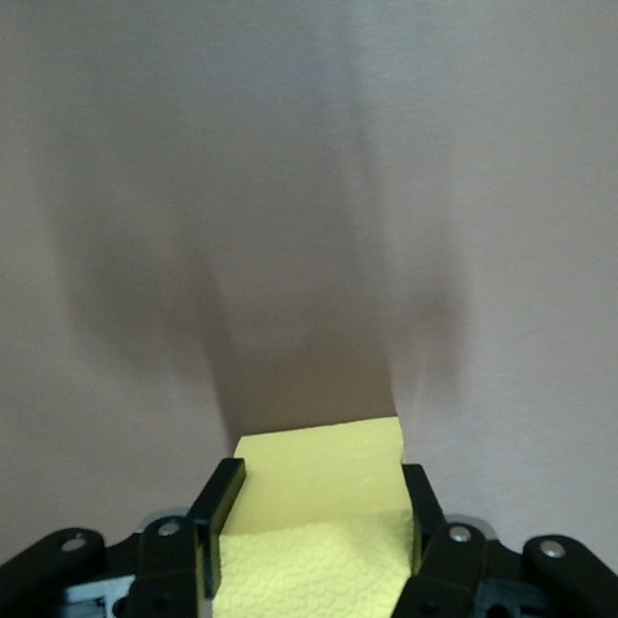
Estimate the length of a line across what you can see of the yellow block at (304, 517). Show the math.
Physical size ≈ 4.8 cm
Endpoints: (227, 517), (412, 517)
Apparent size = 412 - 227 = 185 px
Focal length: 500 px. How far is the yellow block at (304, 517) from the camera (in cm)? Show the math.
Distance from the camera = focal length × physical size / apparent size = 500 × 4.8 / 185 = 13.0 cm
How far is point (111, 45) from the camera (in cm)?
16.9
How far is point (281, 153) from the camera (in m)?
0.173
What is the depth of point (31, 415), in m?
0.192
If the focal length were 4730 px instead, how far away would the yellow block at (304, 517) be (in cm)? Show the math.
Distance from the camera = focal length × physical size / apparent size = 4730 × 4.8 / 185 = 122.7 cm
